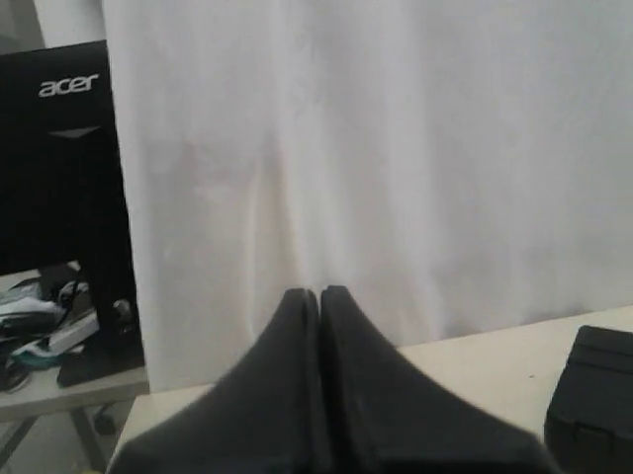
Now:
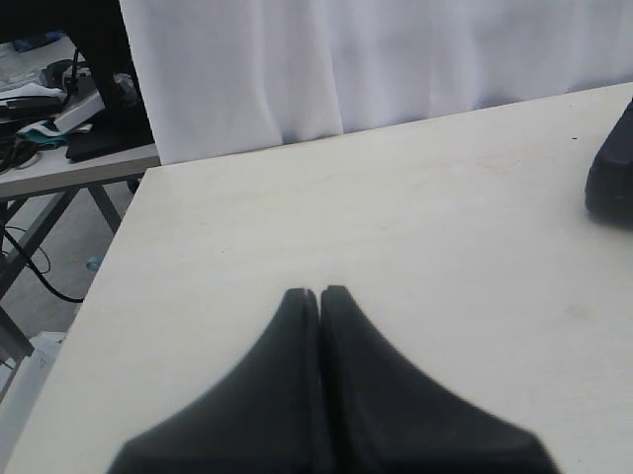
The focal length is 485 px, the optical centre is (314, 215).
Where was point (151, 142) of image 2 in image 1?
[142, 365]
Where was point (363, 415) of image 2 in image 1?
on the gripper
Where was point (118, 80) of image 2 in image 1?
[116, 304]
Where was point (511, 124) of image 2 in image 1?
[476, 357]
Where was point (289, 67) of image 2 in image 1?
[277, 304]
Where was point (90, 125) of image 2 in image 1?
[83, 347]
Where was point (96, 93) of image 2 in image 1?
[93, 314]
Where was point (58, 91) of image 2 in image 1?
[53, 305]
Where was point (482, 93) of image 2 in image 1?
[445, 325]
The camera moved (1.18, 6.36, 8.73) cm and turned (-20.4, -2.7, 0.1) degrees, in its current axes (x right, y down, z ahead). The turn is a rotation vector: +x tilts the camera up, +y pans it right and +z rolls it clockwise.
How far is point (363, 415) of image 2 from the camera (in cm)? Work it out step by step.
In image 1: it moves with the camera, so can't triangulate
Estimated depth ≈ 6.3 cm
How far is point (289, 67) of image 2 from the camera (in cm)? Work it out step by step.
In image 1: (277, 304)
Lens distortion: small
With the camera's turn undone = (277, 304) rotated by (20.4, 2.7, -0.1) degrees = (300, 129)
Disparity in y = 129 − 67 = 62 px
Pixels from centre = 129 − 215 = -86 px
Depth = (focal length × move down − pixels from centre × move ahead) ÷ disparity = (485 × 6.36 − (-86) × 8.73) ÷ 62 = (3084.6 − (-750.78)) ÷ 62 = 3835.38 ÷ 62 = 61.9 cm
